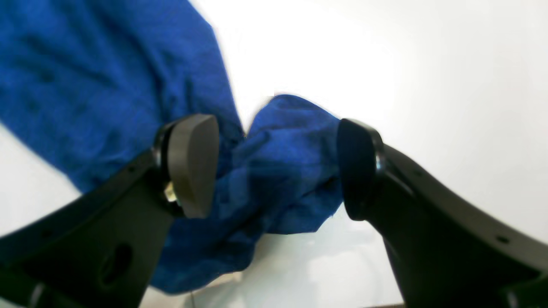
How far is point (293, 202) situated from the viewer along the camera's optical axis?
0.595 feet

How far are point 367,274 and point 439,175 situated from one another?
0.384 feet

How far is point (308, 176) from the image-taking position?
0.170 m

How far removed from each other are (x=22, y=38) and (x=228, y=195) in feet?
0.624

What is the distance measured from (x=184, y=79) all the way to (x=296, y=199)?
12.5 centimetres

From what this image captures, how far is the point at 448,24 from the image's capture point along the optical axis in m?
0.198

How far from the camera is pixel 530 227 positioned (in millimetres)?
235

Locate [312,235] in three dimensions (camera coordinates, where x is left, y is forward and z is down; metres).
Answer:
(-0.035, 0.218, 0.076)

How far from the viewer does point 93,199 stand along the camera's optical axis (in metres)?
0.061

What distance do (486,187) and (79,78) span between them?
1.204 feet

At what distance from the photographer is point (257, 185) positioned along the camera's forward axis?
168 mm

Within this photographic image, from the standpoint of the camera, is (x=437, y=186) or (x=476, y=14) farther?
(x=476, y=14)

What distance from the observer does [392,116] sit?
0.677 feet

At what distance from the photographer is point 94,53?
0.174 meters

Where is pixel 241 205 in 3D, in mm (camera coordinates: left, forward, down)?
(24, 171, 37)

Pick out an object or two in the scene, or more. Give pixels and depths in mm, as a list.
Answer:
- t-shirt (282,171): 166 mm

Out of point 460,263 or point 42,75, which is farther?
point 42,75

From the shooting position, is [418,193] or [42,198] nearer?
[418,193]
